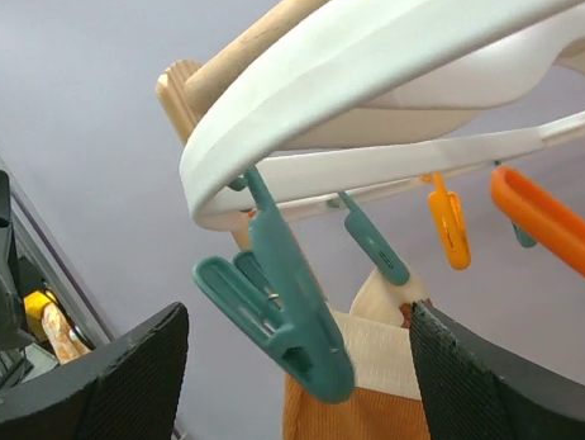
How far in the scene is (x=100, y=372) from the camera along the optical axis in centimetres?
9.0

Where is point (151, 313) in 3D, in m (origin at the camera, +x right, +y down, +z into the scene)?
(-0.196, 0.130, 0.677)

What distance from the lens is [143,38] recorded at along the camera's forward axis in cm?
53.7

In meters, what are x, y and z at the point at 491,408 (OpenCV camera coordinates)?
(0.035, 0.034, 0.084)

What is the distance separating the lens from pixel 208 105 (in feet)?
1.15

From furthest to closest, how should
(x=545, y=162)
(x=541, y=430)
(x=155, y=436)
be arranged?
(x=545, y=162) → (x=155, y=436) → (x=541, y=430)

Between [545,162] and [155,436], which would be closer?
[155,436]

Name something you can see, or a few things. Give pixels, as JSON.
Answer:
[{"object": "small teal plastic clip", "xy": [283, 310]}]

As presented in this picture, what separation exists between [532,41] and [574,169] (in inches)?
11.83

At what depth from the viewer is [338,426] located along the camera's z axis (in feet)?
0.81

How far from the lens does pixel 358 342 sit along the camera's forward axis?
249mm

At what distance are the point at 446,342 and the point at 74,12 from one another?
0.59 meters

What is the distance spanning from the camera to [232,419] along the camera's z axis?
2.264 ft

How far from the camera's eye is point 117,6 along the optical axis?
536 millimetres

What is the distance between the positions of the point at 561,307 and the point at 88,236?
58.0 cm

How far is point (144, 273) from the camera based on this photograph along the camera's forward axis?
65.6 cm

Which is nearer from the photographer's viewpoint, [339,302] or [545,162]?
[545,162]

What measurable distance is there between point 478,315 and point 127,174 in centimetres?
43.6
